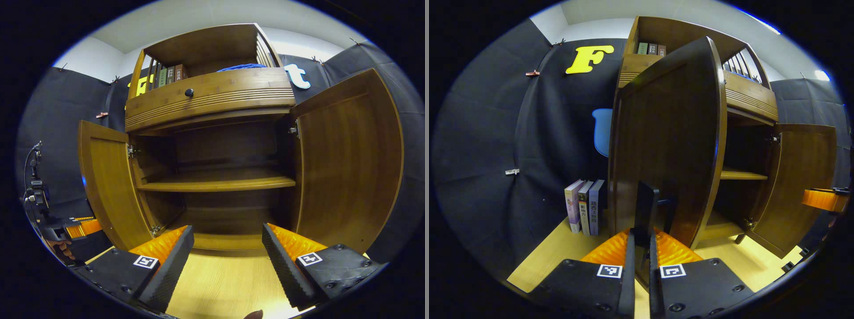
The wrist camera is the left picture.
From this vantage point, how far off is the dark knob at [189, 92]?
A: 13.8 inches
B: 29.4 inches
A
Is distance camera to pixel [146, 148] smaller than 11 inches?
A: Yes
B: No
B
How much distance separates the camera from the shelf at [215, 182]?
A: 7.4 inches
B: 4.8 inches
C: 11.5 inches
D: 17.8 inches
D
